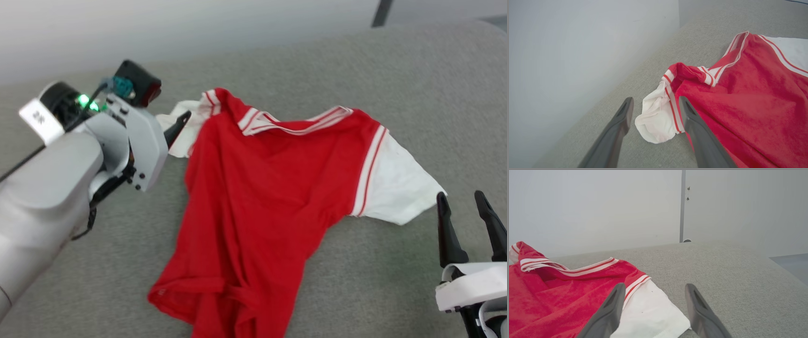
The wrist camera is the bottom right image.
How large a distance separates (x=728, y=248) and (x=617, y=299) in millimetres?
398

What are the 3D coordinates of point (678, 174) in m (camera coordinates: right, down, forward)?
(0.067, -0.273, 0.538)

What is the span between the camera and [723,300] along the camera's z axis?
9.83 inches

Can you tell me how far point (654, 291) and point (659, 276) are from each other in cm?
5.6

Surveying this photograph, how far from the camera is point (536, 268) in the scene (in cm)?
26.7

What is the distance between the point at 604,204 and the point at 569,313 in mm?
436

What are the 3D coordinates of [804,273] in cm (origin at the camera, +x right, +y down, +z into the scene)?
(83.5, 11.4, 86.3)

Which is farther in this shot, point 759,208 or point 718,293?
point 759,208

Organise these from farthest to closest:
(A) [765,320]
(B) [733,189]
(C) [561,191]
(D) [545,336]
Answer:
(B) [733,189] → (C) [561,191] → (A) [765,320] → (D) [545,336]

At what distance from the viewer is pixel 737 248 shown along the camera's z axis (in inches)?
16.64

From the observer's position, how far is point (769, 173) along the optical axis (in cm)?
63.2

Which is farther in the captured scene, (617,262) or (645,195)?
(645,195)

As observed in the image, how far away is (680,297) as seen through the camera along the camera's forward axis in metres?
0.25

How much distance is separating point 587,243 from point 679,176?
428mm

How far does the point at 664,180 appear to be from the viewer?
0.54 meters

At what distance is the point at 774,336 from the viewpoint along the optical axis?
0.648 ft

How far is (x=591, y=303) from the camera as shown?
22.3 cm

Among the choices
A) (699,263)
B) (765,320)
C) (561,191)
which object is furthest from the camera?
(561,191)

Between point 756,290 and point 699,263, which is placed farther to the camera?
point 699,263

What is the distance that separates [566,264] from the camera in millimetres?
364

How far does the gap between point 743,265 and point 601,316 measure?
342 millimetres

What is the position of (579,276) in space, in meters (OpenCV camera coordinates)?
(-0.147, 0.041, 0.273)

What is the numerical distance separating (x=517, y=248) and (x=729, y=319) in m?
0.39
